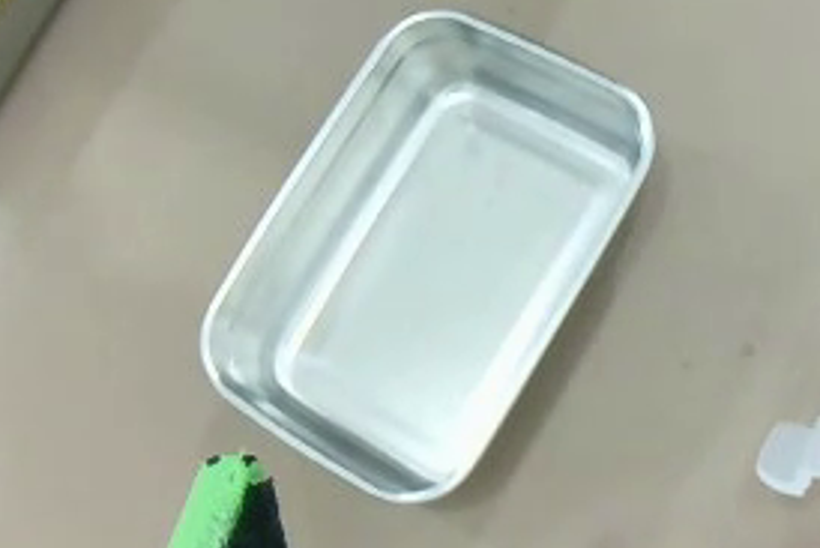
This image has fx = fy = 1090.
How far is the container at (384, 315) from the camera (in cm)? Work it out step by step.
Physical size ≈ 12.7 cm
Edges: (296, 171), (558, 327)
Apparent size = √((558 - 296)² + (327 - 171)²) = 305 px
Distance = focal length · physical size / apparent size = 1090 · 12.7 / 305 = 45.4 cm
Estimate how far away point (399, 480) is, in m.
0.435
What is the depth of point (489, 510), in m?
0.437
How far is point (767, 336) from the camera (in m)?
0.443
